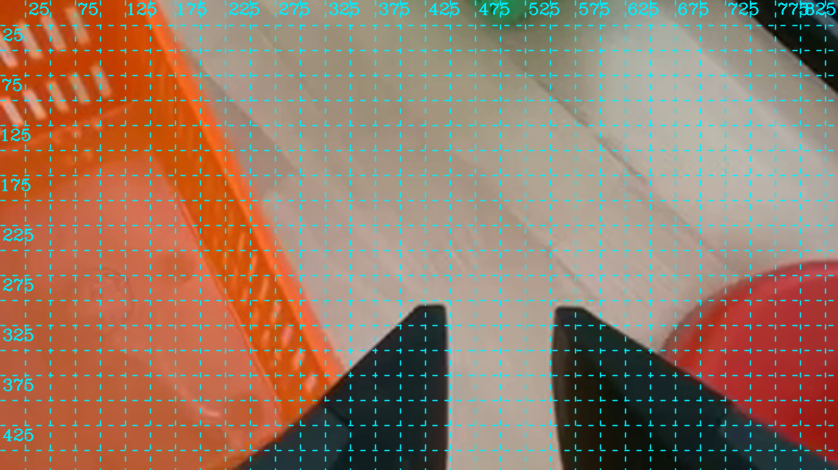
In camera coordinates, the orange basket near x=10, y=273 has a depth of twenty-four centimetres.
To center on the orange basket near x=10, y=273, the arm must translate left.
